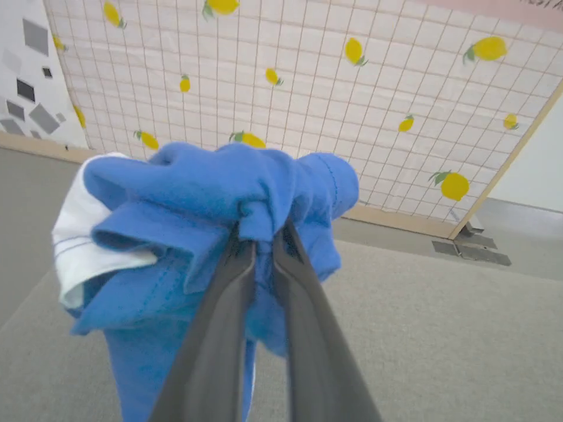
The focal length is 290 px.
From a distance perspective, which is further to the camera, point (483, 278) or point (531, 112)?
point (531, 112)

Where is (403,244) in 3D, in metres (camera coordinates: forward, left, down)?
(0.954, -0.383, 0.105)

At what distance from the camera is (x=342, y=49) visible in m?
0.647

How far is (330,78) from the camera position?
0.691m

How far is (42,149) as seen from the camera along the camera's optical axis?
936 millimetres

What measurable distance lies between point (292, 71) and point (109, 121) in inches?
22.99

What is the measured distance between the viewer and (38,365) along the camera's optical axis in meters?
0.234

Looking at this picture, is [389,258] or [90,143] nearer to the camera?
[389,258]

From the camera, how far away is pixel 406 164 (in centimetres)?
82.3

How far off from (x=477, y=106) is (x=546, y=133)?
39.2cm

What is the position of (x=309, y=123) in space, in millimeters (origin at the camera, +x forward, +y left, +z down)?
(774, -72, -236)

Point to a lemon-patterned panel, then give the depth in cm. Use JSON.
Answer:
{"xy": [349, 88], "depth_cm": 70.2}

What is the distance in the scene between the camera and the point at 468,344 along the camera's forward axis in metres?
0.313

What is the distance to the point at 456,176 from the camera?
83.0 cm

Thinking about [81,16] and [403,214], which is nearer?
[81,16]

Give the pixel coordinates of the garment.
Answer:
(209, 193)

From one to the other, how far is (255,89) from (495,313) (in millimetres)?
653

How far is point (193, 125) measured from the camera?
81.1cm

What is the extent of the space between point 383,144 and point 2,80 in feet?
3.803

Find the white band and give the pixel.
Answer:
(77, 246)
